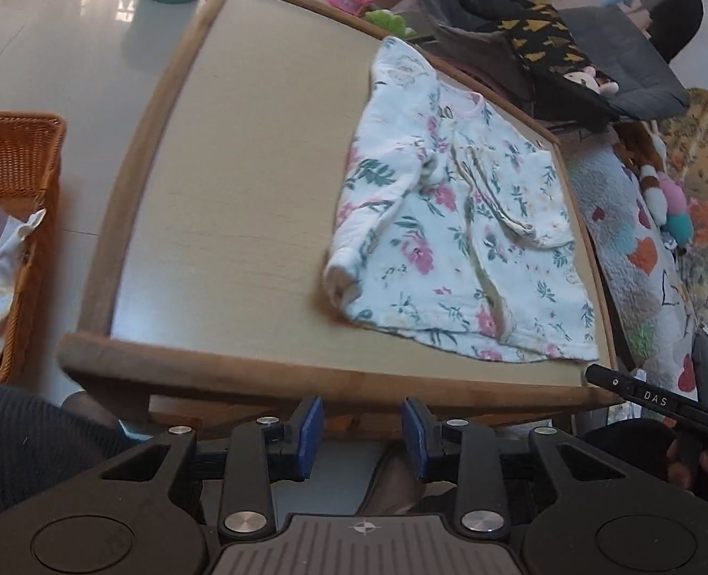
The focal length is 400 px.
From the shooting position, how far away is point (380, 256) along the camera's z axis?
0.816ft

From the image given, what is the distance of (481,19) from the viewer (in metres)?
0.95

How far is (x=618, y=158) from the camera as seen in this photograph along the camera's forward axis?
0.95m

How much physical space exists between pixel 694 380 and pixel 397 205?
1009mm

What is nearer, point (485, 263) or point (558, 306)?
point (485, 263)

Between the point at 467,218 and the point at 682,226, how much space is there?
118.5 centimetres

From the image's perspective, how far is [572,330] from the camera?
1.084ft

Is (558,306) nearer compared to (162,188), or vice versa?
(162,188)

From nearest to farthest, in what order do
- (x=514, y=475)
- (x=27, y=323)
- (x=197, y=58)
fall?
(x=514, y=475) → (x=197, y=58) → (x=27, y=323)

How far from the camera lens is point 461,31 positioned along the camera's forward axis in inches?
25.71

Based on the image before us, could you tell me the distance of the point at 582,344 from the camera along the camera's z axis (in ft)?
1.08

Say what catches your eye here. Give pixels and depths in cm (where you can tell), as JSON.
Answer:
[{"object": "wicker basket", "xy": [22, 164]}, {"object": "wooden table", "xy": [243, 195], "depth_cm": 22.3}]

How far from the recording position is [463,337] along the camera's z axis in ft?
0.86

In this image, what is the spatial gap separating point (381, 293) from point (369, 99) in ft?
0.54

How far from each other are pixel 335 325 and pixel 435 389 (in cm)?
7.1

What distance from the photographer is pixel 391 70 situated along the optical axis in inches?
12.61

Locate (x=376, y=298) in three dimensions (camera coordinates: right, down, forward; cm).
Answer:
(1.3, 0.6, 23.5)

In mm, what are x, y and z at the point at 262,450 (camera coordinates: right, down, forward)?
(-22, 38, 87)
